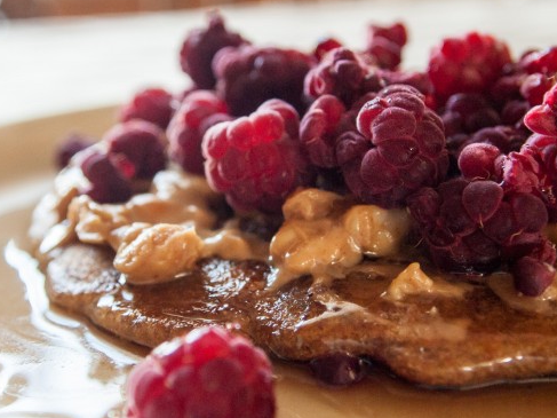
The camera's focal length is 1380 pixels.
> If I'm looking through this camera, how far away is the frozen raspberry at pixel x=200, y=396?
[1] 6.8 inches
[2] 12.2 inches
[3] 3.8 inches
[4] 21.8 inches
[1]
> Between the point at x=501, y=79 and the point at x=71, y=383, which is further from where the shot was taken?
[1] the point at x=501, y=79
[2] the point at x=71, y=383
[1]
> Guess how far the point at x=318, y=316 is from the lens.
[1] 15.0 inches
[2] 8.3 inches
[2]
